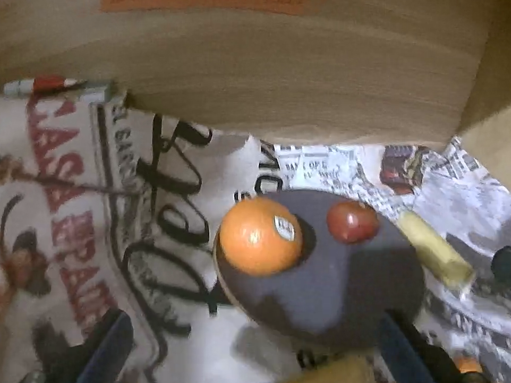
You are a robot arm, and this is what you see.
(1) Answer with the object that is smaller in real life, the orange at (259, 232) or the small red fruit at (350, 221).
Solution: the small red fruit
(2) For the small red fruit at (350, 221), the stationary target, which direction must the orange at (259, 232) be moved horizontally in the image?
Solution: right
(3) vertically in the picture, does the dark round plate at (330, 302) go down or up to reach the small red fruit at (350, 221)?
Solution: up
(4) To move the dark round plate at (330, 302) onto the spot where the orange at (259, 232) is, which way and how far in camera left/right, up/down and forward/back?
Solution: 0.060 metres left; 0.060 metres up; 0.021 metres back
